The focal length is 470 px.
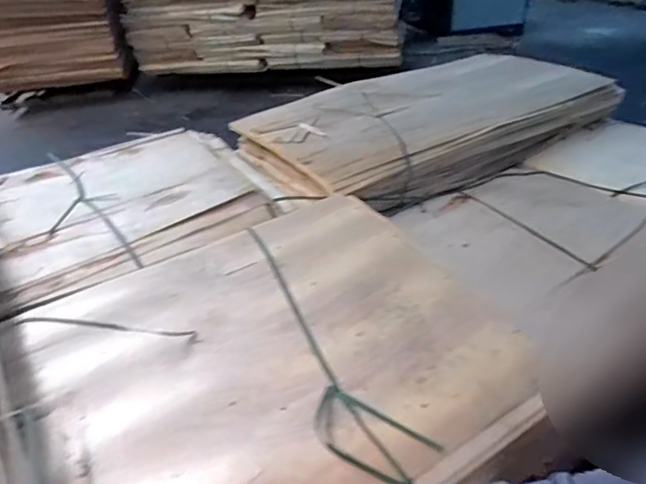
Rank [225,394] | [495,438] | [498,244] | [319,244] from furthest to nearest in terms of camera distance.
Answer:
[498,244] > [319,244] > [225,394] > [495,438]

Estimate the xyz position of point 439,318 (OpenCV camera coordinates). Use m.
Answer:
(0.193, 0.127, 0.788)

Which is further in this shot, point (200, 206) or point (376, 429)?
point (200, 206)

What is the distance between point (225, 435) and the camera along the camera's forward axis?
0.638 meters

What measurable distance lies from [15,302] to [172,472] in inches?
20.35

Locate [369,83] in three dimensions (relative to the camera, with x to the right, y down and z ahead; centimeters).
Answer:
(19.0, -64.6, 193.6)

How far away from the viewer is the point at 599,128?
184.2cm

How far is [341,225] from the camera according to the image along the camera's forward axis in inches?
40.05

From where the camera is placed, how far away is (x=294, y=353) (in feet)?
2.407

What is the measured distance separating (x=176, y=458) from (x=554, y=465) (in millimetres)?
657

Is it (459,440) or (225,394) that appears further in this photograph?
(225,394)

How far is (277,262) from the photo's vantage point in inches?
36.13

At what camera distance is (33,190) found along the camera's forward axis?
1.259 m

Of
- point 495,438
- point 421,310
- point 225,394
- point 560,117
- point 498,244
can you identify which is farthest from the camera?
point 560,117

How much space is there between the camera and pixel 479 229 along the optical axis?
1167mm

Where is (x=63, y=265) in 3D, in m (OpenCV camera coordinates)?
(-0.539, 0.049, 0.984)

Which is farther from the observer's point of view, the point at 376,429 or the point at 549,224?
the point at 549,224

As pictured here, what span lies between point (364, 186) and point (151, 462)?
847 mm

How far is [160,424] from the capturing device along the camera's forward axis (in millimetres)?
664

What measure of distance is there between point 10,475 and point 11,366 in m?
0.256

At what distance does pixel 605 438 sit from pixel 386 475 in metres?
0.532

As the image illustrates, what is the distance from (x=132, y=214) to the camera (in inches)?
44.21

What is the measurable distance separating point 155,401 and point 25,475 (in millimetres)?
174
